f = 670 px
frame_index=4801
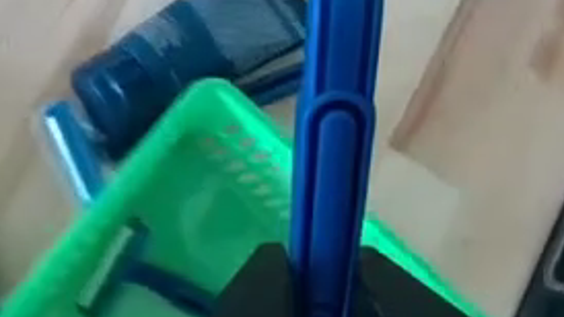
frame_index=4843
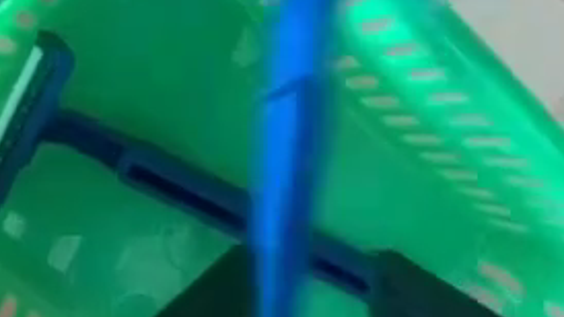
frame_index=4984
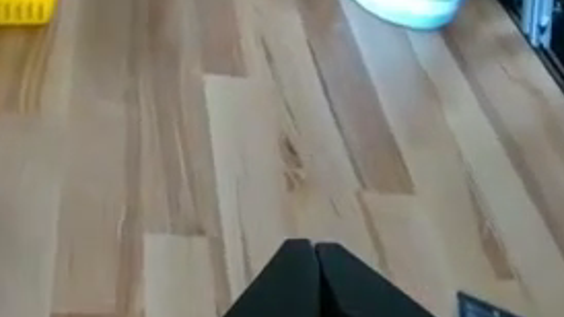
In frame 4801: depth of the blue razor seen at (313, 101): 3.4 inches.
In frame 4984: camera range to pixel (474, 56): 23.1 inches.
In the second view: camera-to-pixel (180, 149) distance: 6.6 inches.
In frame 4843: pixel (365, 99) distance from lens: 6.9 inches.
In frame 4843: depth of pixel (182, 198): 6.6 inches.
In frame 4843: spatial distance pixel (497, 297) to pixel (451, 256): 0.7 inches.
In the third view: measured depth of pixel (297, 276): 3.5 inches.
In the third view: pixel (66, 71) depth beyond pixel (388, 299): 13.7 inches.
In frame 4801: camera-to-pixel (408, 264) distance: 9.5 inches.
